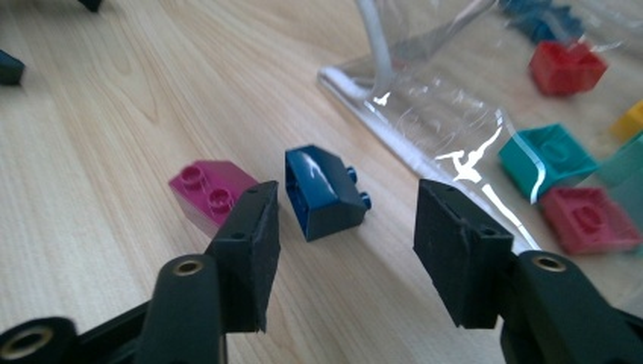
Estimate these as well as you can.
> dist the spot at pixel (36, 155) to the spot at pixel (279, 305) in centimetres? Number only.
15.0
> Does the magenta brick @ (211, 195) appear closer to the camera than the spot at pixel (342, 66) in this picture?
yes
> Tell me the distance from the viewpoint to the small dark blue plastic brick @ (322, 188). Report lengths in centimetres. Number only.
13.5
> Estimate how far from the lens the spot at pixel (36, 155) is. Report lengths in centimetres. Number only.
17.0
> what's the gap in depth from the spot at pixel (184, 272) to the spot at pixel (279, 305)
Report lengths in centimetres. Number only.
7.2
> Where along the depth axis is the spot at pixel (64, 311), counting from the camera in centimetres? Number only.
13.0
> hey which is further back, the spot at pixel (22, 111) or the spot at pixel (219, 19)
spot at pixel (219, 19)
